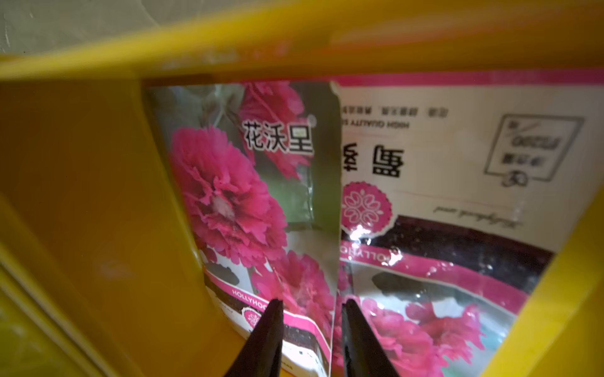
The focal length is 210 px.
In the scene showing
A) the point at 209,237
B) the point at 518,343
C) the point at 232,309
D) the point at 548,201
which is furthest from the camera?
the point at 232,309

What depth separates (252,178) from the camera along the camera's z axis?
0.088 meters

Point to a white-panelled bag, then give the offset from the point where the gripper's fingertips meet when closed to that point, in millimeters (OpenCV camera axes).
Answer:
[441,163], offset (43, -58, -26)

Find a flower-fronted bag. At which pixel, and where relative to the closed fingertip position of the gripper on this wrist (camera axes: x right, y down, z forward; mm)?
[229, 195], offset (-37, -48, 2)

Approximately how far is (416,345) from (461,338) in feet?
0.067

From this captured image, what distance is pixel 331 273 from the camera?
0.097m

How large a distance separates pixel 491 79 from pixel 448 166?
24 mm

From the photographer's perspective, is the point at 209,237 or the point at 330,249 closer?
the point at 330,249

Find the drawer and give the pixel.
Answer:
[82,195]

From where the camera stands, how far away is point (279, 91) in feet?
0.228

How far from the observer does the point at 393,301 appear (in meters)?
0.098

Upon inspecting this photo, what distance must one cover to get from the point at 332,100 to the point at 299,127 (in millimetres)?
14

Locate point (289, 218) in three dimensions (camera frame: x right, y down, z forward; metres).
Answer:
(-0.008, 0.012, 0.091)

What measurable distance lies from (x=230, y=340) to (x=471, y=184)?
184 millimetres

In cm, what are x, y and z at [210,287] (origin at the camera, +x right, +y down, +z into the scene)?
(-7.0, 6.6, 15.4)

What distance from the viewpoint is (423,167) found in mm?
71

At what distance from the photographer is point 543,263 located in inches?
2.71

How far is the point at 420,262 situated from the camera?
0.086 metres

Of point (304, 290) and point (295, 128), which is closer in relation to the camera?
point (295, 128)

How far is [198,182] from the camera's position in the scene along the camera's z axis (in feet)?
0.333
